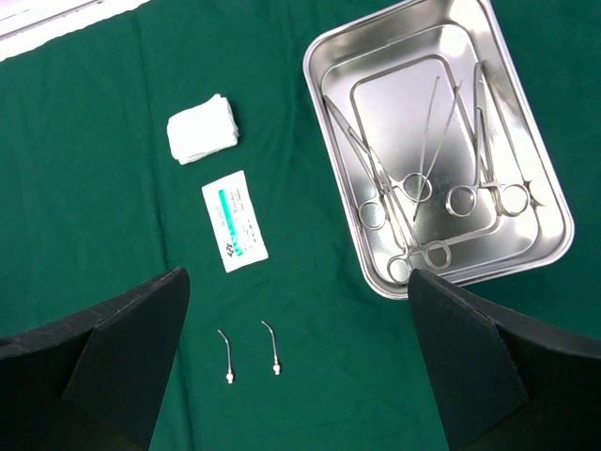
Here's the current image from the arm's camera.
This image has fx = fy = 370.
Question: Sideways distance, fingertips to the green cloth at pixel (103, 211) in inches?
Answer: 8.5 in to the left

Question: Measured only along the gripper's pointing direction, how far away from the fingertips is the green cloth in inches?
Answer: Around 7.7 in

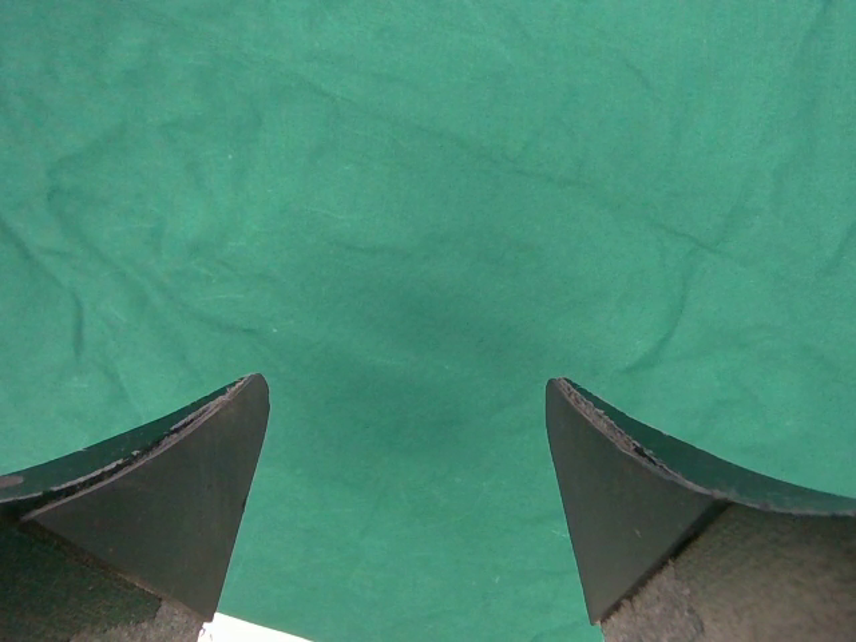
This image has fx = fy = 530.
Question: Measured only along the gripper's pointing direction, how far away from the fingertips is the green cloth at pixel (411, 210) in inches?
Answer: Around 5.4 in

